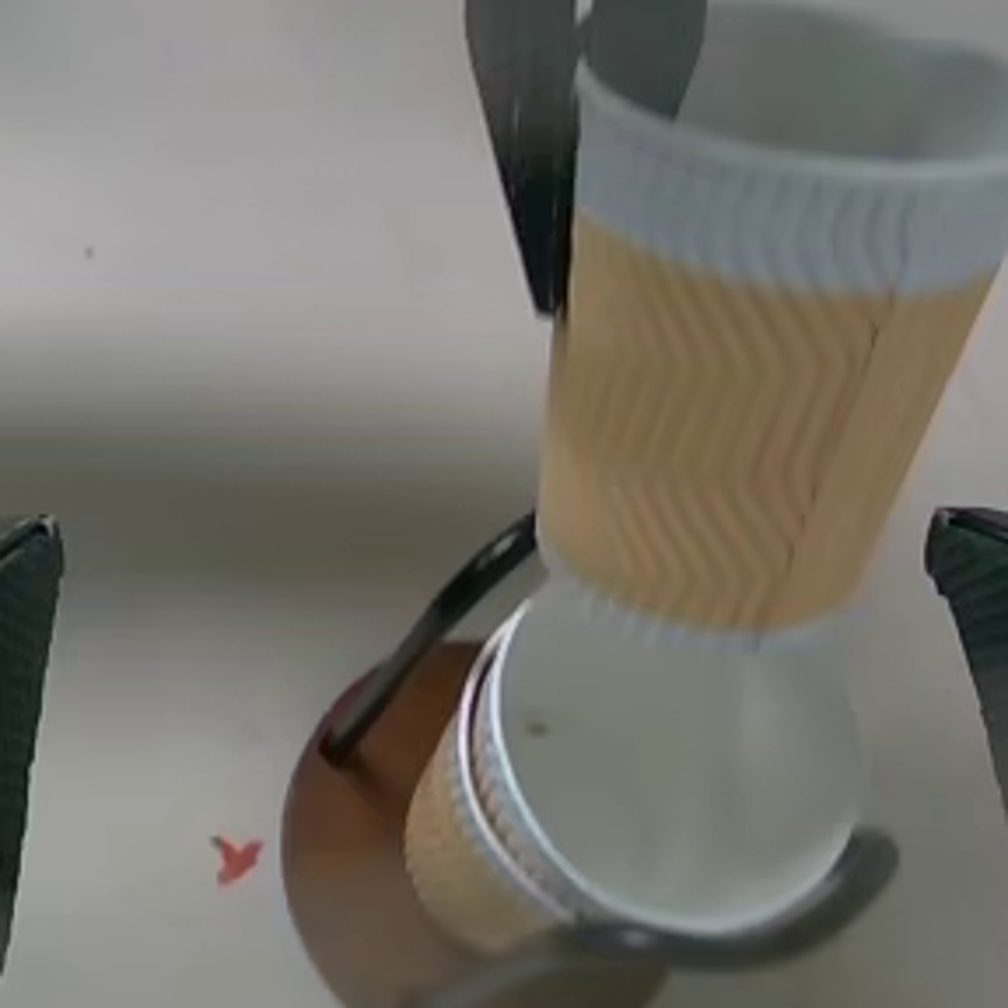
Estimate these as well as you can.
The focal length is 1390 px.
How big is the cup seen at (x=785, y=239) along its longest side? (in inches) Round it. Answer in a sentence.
From one end to the other, the cup seen at (x=785, y=239) is roughly 4 inches.

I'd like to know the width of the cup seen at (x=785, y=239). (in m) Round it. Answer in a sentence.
The breadth of the cup seen at (x=785, y=239) is about 0.05 metres.

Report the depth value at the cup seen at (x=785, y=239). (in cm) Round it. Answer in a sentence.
Measured from the camera, the cup seen at (x=785, y=239) is 17 centimetres away.

